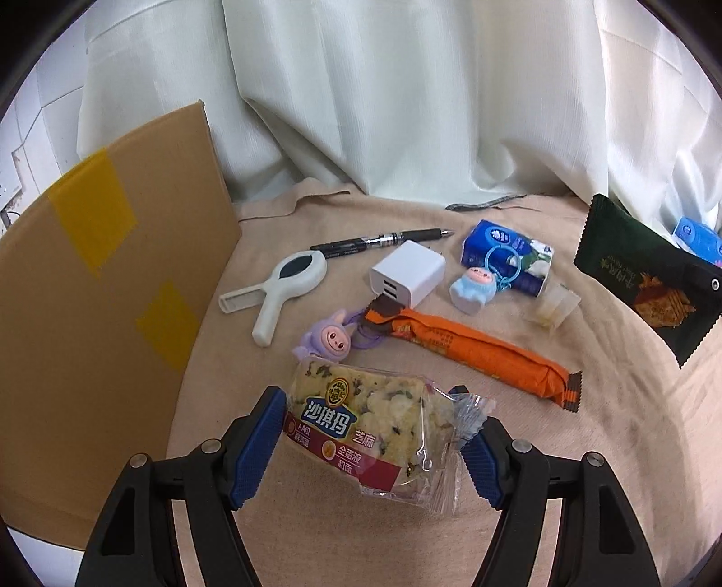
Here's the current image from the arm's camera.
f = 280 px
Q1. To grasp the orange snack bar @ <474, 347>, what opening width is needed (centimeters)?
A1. 2.2 centimeters

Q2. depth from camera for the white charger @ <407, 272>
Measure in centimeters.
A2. 18.5 centimeters

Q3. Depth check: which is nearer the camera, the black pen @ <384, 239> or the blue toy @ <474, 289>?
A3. The blue toy

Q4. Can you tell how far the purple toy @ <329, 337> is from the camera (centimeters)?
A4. 15.9 centimeters

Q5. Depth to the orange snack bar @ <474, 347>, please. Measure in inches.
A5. 6.0 inches

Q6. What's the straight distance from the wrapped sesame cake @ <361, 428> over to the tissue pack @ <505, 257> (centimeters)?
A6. 16.9 centimeters

